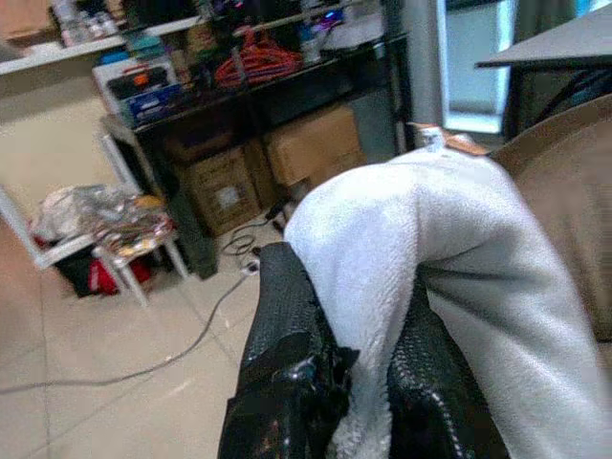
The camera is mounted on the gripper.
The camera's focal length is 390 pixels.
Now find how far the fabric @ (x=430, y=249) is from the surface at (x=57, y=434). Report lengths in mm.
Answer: approximately 1483 mm
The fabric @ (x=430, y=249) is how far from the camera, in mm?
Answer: approximately 76 mm
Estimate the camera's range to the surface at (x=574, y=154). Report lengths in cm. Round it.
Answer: approximately 56 cm
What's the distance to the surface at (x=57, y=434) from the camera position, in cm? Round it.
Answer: approximately 117 cm
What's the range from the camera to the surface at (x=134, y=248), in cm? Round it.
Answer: approximately 149 cm
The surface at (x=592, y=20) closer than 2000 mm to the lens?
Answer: yes
